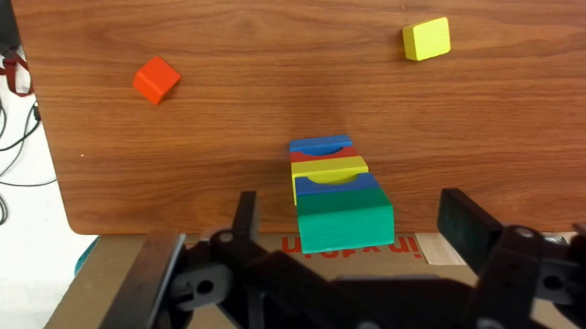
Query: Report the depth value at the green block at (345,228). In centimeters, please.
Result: It's 21.6 centimeters away.
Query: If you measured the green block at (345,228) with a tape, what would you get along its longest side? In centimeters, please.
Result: It's about 6.0 centimeters long.
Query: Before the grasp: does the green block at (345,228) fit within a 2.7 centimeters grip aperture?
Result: No
